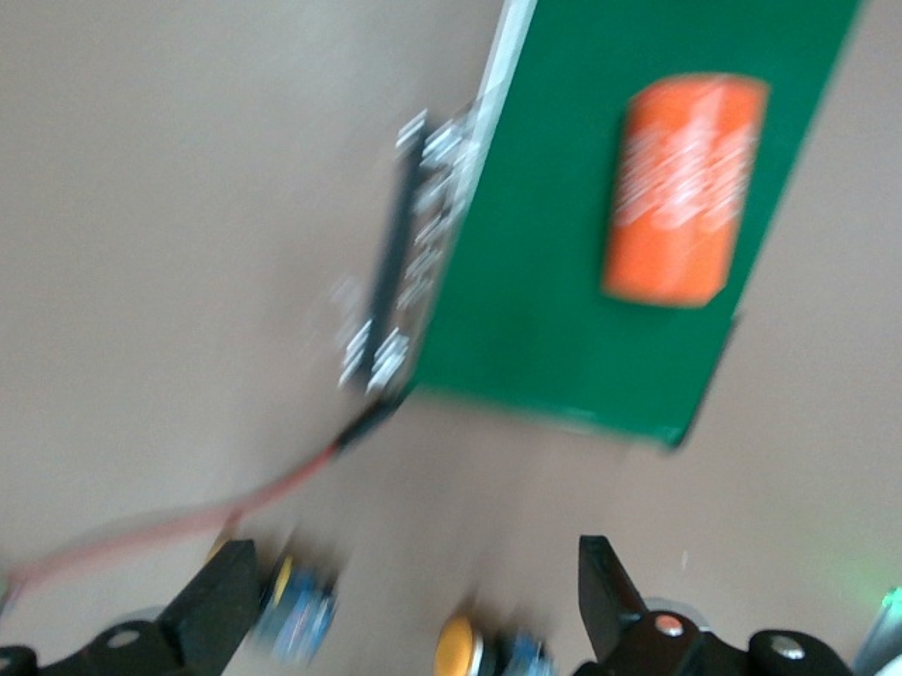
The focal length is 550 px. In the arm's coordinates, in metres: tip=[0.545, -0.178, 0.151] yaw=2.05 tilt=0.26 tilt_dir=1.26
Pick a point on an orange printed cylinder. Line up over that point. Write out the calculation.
Orange printed cylinder: at (694, 126)
Where the gripper would land: (384, 379)
Gap right in the picture ≈ 0.126 m
Gap up in the picture ≈ 0.127 m
Picture right, in the arm's axes = (cos(yaw), sin(yaw)) = (cos(2.05), sin(2.05)) = (-0.461, 0.887)
Picture up, in the arm's axes = (-sin(yaw), cos(yaw)) = (-0.887, -0.461)
Move = gap right × picture right + gap up × picture up = 0.126 × (-0.461, 0.887) + 0.127 × (-0.887, -0.461) = (-0.171, 0.053) m
Target = tip + move = (0.545, -0.178) + (-0.171, 0.053) = (0.374, -0.125) m
Distance to move = √((-0.171)² + 0.053²) = 0.179 m
Lined up before moving (within 0.02 m)? 0.179 ≥ 0.02, so no
